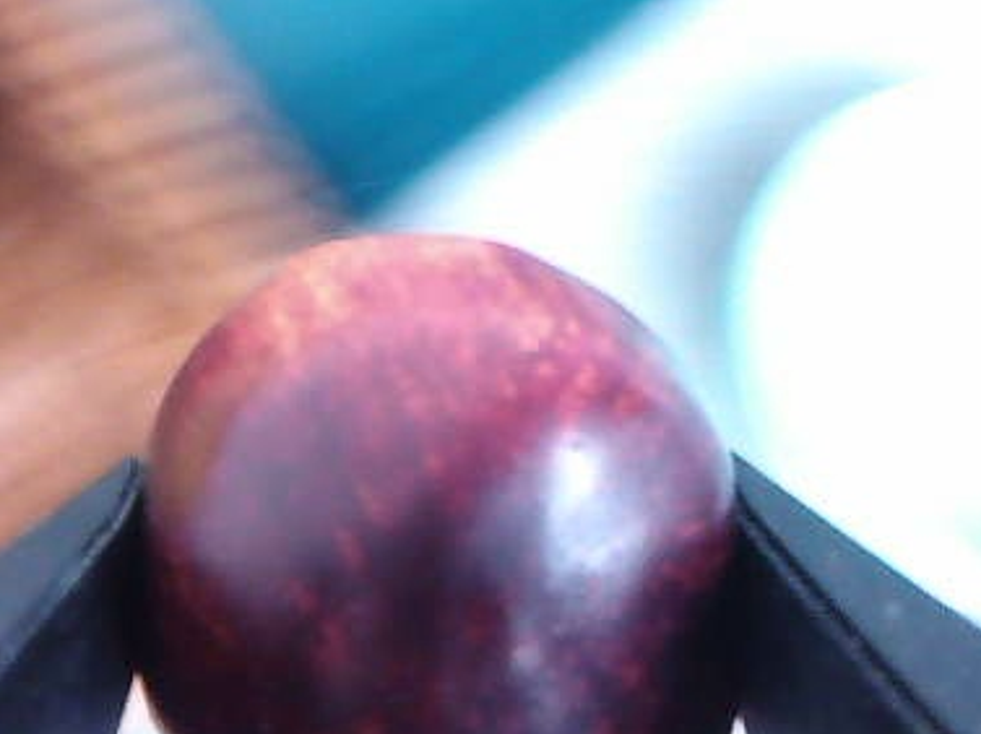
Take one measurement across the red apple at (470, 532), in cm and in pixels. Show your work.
Real size ≈ 5.0 cm
Endpoints: (147, 532), (732, 532)
Size in pixels = 732 - 147 = 585 px
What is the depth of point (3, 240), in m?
0.279
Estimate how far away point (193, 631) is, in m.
0.096
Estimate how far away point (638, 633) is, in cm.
9.2
